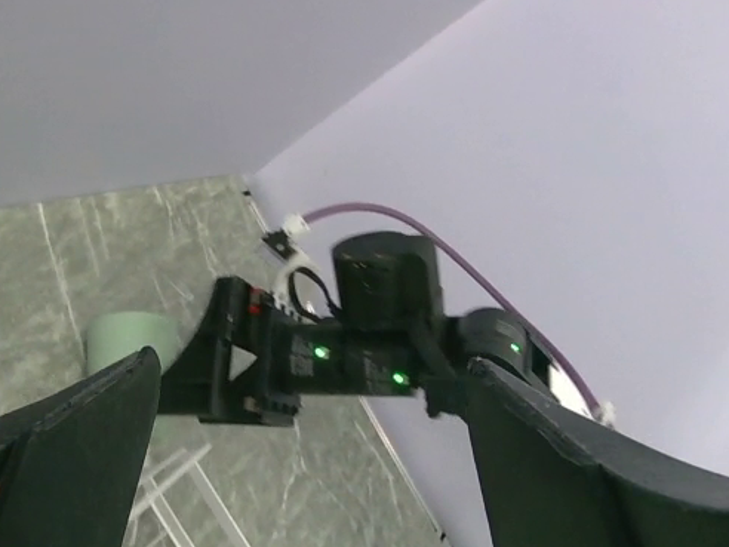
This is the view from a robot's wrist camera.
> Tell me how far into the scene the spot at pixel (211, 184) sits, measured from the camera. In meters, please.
Somewhere near 0.789 meters.
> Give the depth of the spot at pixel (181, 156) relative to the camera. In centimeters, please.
Roughly 66.5 centimeters.
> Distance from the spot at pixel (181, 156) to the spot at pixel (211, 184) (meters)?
About 0.124 meters apart.
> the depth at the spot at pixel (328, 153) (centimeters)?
Its depth is about 84.5 centimeters.
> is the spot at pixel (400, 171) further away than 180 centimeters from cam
nope
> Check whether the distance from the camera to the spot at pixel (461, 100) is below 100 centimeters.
yep
